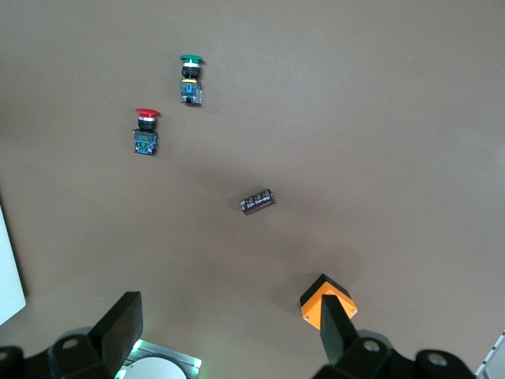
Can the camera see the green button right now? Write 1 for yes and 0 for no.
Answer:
1
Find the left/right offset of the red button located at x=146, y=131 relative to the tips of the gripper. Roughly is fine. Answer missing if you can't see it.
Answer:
left: 18cm
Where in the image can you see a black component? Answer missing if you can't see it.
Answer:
x=258, y=201
